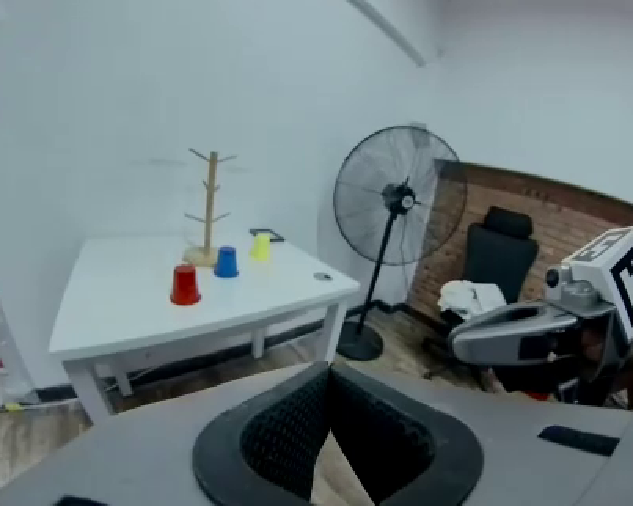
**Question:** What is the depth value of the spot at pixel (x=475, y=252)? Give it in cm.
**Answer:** Close to 145.4 cm.

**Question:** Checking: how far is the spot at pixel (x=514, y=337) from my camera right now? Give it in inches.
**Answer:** It's 5.6 in away.

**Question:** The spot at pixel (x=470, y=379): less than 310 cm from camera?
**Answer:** yes

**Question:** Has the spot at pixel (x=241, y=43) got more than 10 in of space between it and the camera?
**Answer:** yes

